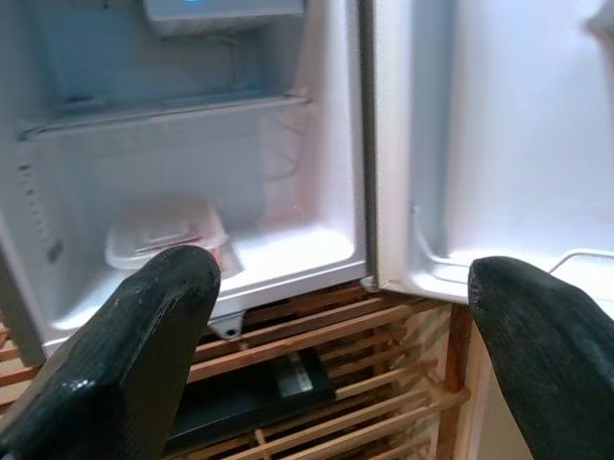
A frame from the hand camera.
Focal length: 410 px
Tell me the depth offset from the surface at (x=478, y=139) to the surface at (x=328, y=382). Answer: 0.22 m.
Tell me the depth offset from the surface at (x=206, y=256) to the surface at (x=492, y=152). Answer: 0.30 m.
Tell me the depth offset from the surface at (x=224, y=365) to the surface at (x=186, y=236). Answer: 0.09 m.
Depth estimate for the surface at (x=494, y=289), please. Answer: 0.09 m.
